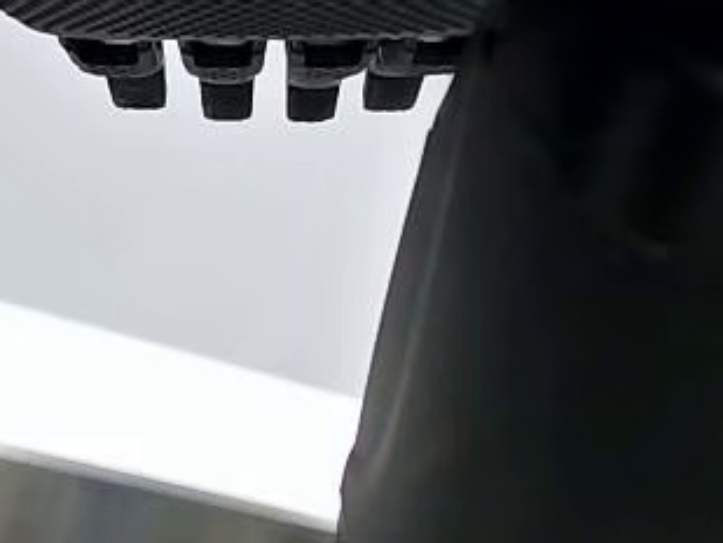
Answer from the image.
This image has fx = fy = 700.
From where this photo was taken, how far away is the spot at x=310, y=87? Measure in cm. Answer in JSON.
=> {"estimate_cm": 13.6}
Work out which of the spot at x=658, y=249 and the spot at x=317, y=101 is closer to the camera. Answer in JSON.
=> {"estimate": "spot at x=658, y=249"}
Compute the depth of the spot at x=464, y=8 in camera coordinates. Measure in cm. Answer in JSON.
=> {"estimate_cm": 5.6}
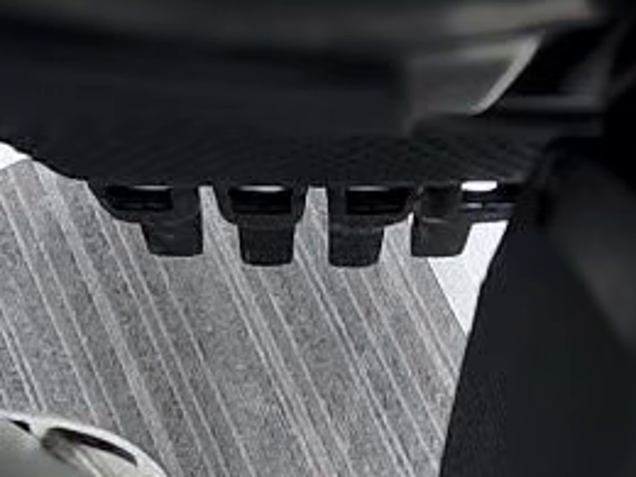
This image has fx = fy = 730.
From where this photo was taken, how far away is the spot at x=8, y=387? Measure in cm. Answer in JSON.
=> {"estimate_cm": 58.7}
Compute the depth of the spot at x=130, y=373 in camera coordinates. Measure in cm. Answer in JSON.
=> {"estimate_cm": 58.7}
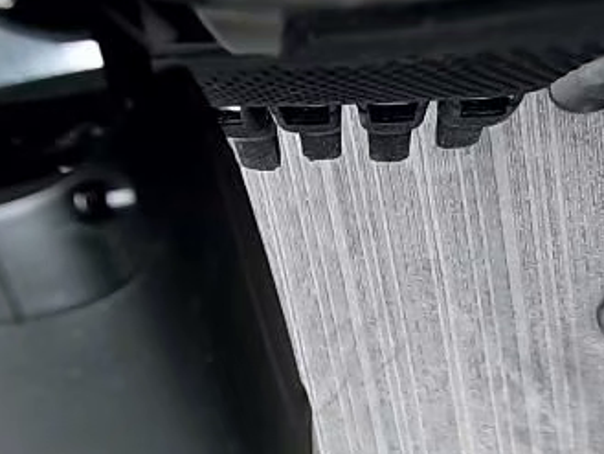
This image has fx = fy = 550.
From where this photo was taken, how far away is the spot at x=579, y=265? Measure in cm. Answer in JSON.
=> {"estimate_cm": 58.5}
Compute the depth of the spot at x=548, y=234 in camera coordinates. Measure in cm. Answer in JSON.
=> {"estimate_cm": 59.0}
